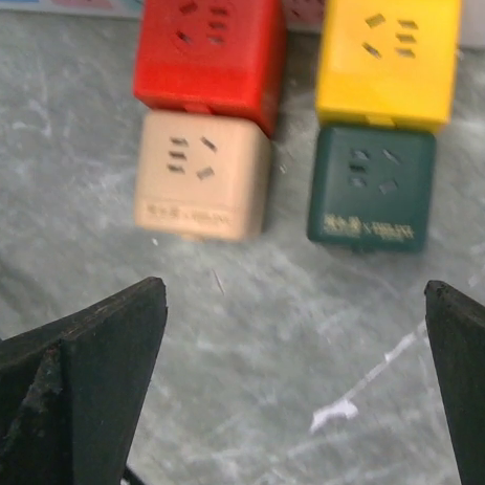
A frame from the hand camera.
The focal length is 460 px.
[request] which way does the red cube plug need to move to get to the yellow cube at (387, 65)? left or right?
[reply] Right
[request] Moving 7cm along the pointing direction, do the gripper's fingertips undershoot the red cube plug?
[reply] Yes
